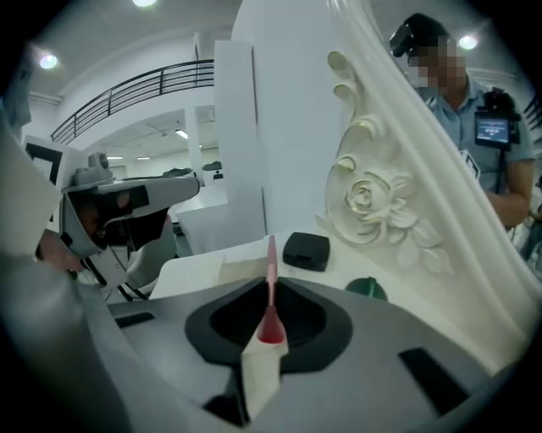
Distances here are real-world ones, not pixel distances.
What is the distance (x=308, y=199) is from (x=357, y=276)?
0.268 meters

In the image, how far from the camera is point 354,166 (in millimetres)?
156

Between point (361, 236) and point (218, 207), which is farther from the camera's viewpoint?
point (218, 207)

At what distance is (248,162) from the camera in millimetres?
756

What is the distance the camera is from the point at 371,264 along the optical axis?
151 mm

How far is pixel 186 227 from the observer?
0.747 m

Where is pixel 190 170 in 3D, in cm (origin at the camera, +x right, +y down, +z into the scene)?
(-131.9, -71.5, 180.2)

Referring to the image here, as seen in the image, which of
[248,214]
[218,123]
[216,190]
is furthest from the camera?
[216,190]

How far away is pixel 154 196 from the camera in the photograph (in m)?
0.089

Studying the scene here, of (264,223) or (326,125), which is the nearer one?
(326,125)

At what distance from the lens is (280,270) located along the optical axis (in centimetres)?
16.5

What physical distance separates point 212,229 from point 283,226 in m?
0.508

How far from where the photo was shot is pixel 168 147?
311.9 cm

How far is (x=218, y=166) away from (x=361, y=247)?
2160 millimetres

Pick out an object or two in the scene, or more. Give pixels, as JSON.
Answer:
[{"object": "slim pink makeup stick", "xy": [272, 264]}]

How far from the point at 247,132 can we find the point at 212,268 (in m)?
0.752

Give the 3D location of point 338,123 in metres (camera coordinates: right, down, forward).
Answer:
(0.132, -0.184, 0.207)

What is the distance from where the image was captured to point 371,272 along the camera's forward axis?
5.42 inches
